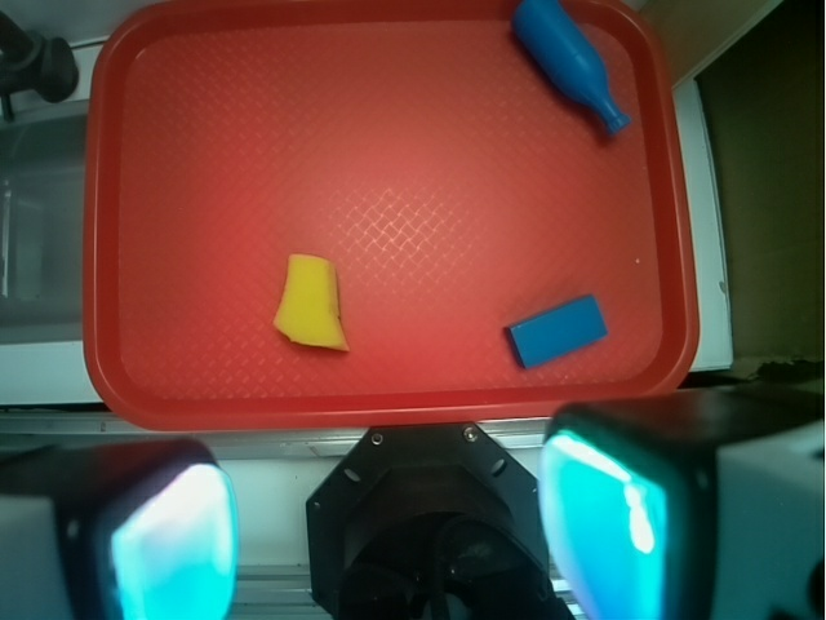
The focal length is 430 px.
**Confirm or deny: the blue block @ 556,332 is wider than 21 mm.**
yep

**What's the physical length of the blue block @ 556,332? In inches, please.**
2.7 in

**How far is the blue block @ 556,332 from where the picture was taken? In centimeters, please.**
29.7 cm

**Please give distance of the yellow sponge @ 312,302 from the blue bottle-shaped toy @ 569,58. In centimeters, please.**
25.2 cm

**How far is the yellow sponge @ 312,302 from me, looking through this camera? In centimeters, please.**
29.6 cm

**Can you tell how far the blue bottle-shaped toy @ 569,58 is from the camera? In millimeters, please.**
292 mm

